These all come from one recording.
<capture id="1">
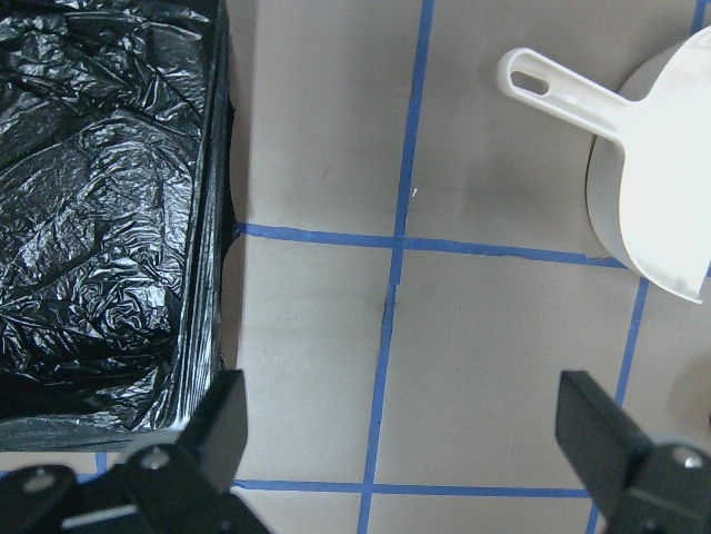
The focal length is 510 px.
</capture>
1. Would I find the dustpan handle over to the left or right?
right
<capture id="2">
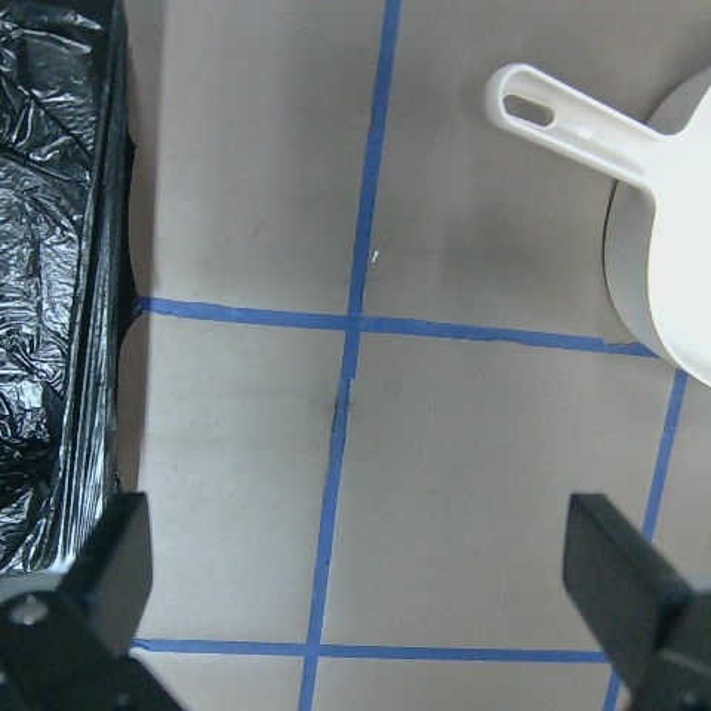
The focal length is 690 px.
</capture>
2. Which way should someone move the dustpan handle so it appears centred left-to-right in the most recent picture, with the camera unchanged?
left
